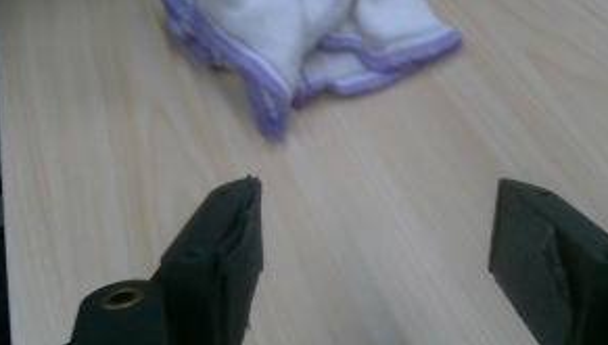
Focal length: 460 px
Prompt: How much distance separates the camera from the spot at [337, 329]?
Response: ~151 millimetres

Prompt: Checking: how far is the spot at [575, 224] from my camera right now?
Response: ~75 millimetres

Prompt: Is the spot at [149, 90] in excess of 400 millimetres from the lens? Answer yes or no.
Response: no

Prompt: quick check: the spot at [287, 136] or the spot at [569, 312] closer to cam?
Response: the spot at [569, 312]

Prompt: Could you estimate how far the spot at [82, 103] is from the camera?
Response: ~214 millimetres

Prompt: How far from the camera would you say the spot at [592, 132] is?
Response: ~190 millimetres

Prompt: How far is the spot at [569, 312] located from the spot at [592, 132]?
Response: ~150 millimetres

